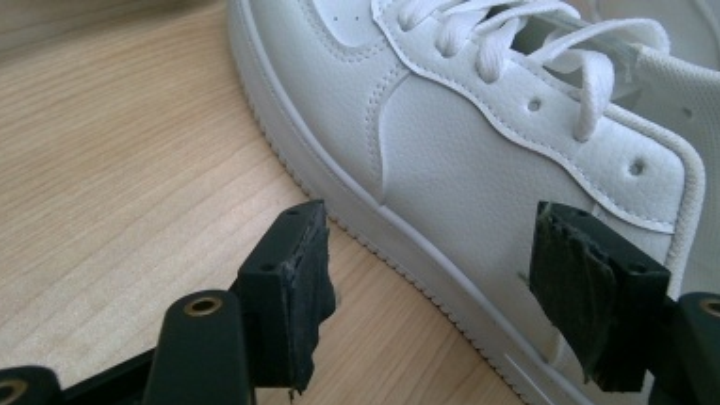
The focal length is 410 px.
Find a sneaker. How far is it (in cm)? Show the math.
Pixel: (449, 110)
Edges: (406, 275), (651, 22)
Apparent size = √((651 − 406)² + (275 − 22)²) = 352 px
Real size ≈ 11.7 cm
Depth = focal length × real size ÷ apparent size = 410 × 11.7 ÷ 352 = 13.6 cm
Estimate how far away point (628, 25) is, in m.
0.121
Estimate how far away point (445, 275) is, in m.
0.151
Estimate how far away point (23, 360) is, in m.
0.123
